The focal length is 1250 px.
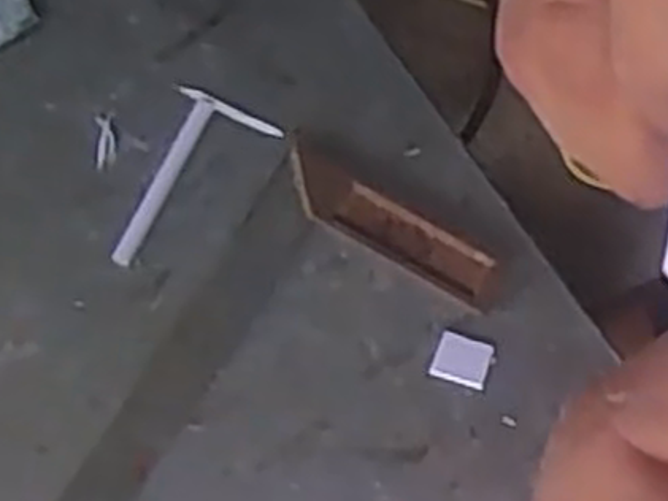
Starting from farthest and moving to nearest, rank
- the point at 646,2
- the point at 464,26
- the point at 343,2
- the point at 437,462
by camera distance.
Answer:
the point at 464,26 > the point at 343,2 > the point at 437,462 > the point at 646,2

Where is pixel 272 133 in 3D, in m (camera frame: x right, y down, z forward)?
(-0.028, -0.053, 0.576)

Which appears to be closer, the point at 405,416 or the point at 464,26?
the point at 405,416

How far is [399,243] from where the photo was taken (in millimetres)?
552

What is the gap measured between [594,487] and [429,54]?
50.97 inches

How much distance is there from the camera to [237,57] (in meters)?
0.589

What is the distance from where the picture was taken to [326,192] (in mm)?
561

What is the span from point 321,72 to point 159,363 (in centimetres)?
15.3

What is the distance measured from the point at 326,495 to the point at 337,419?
0.108ft

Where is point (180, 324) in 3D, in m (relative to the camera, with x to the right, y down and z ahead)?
(-0.067, 0.033, 0.557)

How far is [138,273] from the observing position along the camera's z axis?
1.848ft

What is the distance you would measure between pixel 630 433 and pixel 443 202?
1.426ft

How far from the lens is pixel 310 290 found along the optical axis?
0.555 m

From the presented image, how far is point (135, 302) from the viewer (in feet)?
1.837

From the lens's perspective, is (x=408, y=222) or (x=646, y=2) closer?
(x=646, y=2)

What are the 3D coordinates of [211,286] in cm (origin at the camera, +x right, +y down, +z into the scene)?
(-5.4, 1.6, 56.1)

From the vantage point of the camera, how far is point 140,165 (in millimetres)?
576

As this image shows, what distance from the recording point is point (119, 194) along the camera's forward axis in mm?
571

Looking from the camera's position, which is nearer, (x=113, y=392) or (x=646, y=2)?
(x=646, y=2)

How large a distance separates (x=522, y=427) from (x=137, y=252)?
0.187 metres

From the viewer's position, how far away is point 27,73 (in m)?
0.595

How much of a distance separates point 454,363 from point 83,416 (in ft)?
0.530

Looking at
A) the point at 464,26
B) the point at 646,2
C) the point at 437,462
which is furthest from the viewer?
the point at 464,26
